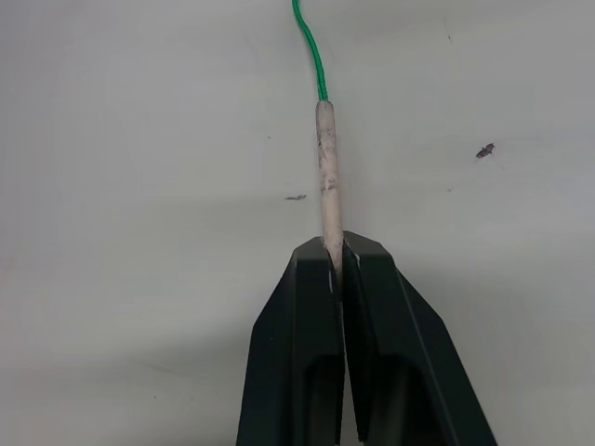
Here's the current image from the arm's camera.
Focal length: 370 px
Q1. If I'm looking through this camera, how far away is the spot at (265, 102)? I need it in millimetres.
A1. 119 mm

Q2. Find out if the spot at (384, 290) is farther than 90 mm from the camera
Yes or no?
A2. no

Q3. What's the camera's distance to the spot at (436, 237)? I need it in millimetres.
A3. 104 mm

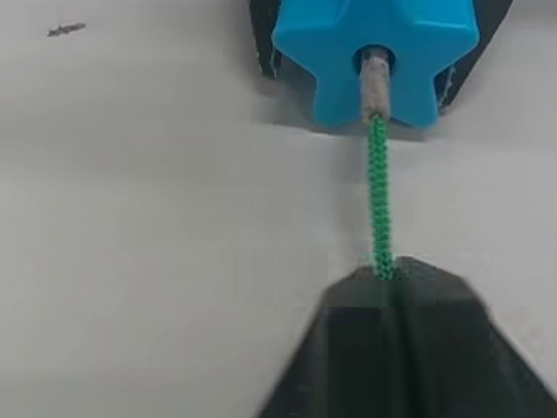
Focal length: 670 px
Q4. If I'm looking through this camera, how far away is the spot at (207, 159)? I need it in millimetres.
A4. 118 mm

Q5. Find out if the spot at (159, 66) is farther than 300 mm from the camera
Yes or no?
A5. no

Q6. What's the camera's distance to the spot at (517, 105)? I need it in millimetres.
A6. 126 mm

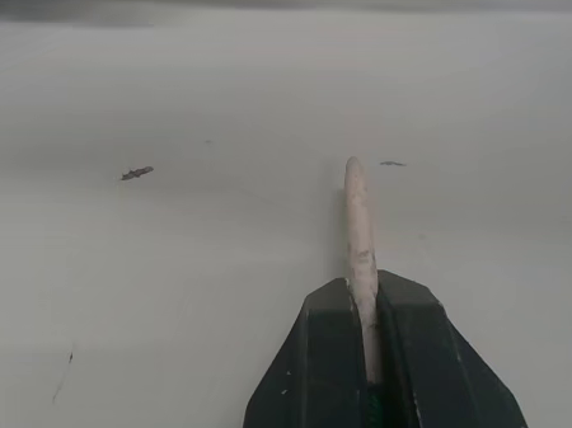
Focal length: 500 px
Q7. If I'm looking through this camera, how far away is the spot at (446, 186)? I need it in millimetres.
A7. 120 mm

Q8. Find out if the spot at (239, 351) is farther than 200 mm from the camera
Yes or no?
A8. no

Q9. What's the camera's distance to the spot at (273, 404)? I need it in millimetres.
A9. 64 mm

